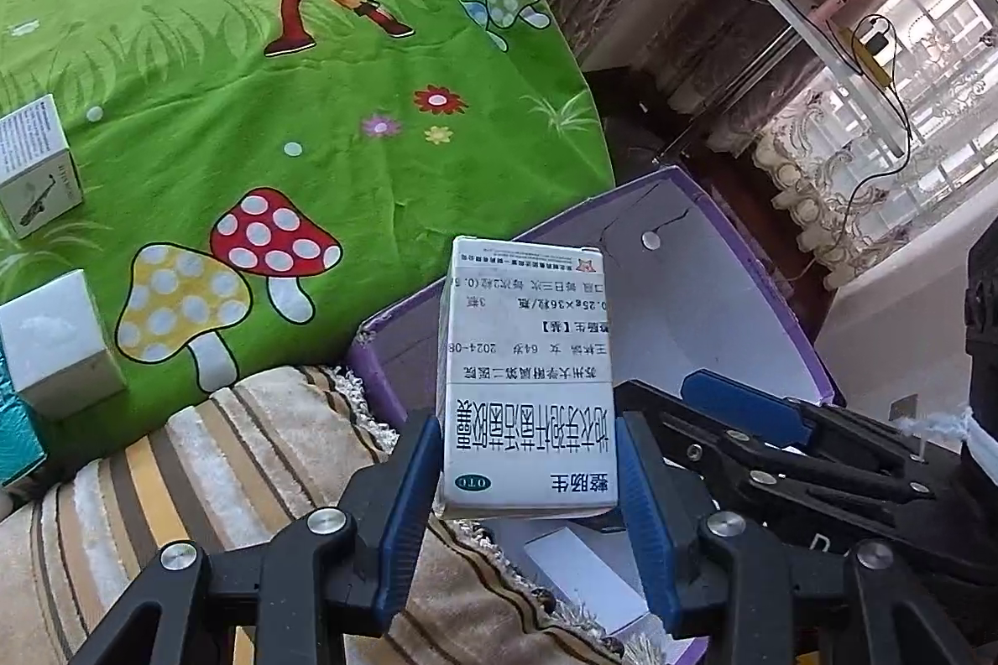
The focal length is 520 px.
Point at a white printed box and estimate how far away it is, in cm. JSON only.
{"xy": [525, 406], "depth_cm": 11.5}
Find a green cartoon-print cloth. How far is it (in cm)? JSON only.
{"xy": [296, 46], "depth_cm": 28.5}
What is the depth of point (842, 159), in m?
1.38
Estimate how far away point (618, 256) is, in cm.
48.1
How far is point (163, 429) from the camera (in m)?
0.15
